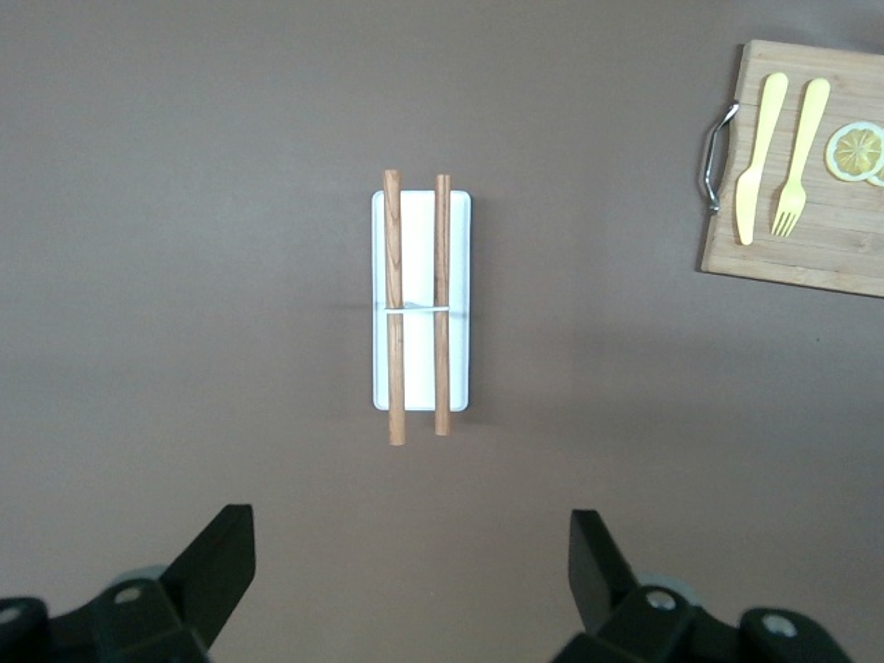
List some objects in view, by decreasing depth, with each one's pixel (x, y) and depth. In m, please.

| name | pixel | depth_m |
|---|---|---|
| wooden cutting board | [837, 243] | 0.567 |
| white rectangular tray | [417, 207] | 0.558 |
| yellow fork | [793, 196] | 0.555 |
| lemon slice | [855, 151] | 0.553 |
| yellow knife | [775, 87] | 0.545 |
| wooden stick | [442, 183] | 0.479 |
| wooden stick | [394, 299] | 0.464 |

